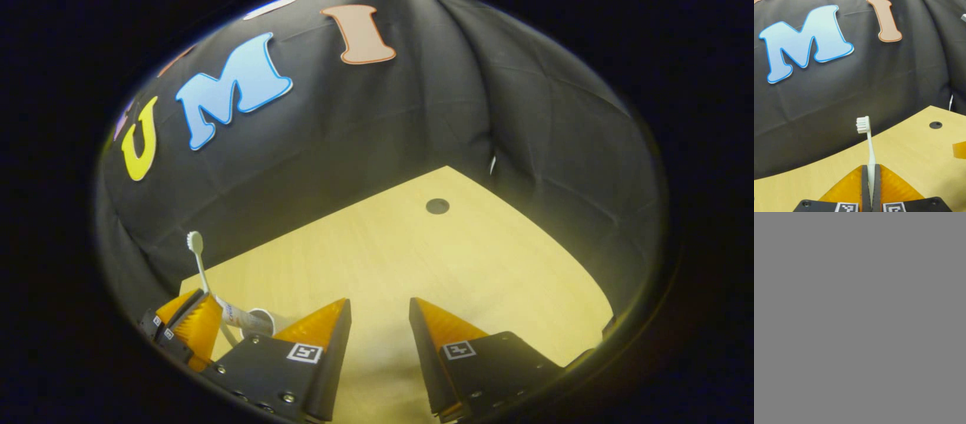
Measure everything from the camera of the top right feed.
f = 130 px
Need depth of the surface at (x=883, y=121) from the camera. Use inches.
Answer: 24.9 in
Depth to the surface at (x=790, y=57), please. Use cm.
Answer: 48.1 cm
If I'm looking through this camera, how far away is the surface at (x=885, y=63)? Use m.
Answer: 0.586 m
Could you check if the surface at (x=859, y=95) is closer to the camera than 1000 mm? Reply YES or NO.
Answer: YES
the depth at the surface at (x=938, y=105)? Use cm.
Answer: 73.5 cm
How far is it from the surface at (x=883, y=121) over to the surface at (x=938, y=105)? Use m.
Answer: 0.419 m
